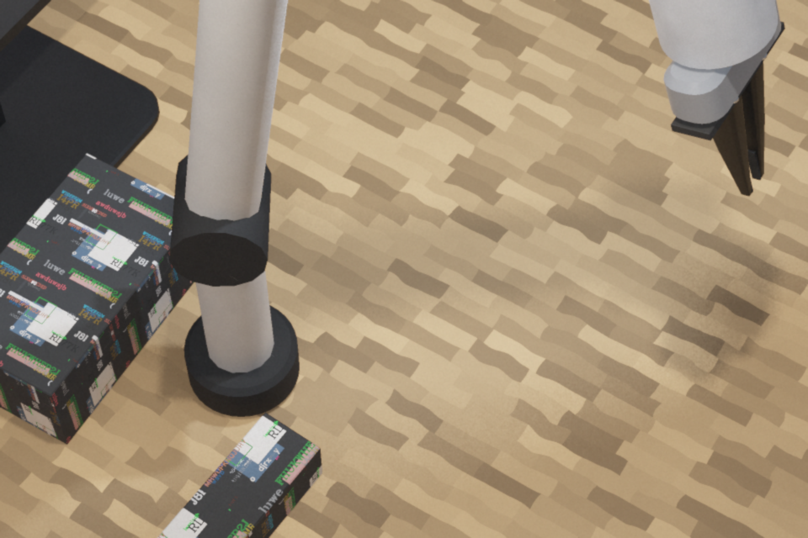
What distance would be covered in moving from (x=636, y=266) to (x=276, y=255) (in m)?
0.253

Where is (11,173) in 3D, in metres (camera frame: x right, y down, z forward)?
(-0.282, -0.069, 1.295)

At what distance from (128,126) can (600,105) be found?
349mm

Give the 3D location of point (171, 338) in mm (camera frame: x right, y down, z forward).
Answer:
(-159, 47, 1230)

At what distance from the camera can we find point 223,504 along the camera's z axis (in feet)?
3.674

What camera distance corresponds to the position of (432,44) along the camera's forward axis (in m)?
1.374

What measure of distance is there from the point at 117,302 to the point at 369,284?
0.184 metres

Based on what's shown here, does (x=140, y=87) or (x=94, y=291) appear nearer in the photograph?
(x=94, y=291)

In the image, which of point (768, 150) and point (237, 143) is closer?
point (237, 143)

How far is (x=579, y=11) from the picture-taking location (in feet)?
4.567

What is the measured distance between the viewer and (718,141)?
39.27 inches

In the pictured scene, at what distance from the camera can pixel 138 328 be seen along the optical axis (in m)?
1.203

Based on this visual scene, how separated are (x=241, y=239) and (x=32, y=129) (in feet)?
1.145

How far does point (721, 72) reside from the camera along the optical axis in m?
0.935

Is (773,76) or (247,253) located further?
(773,76)

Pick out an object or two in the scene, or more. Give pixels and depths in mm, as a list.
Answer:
- box (83, 294): 1171 mm

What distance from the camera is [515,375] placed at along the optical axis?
1.213 meters

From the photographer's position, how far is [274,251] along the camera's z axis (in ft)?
4.163
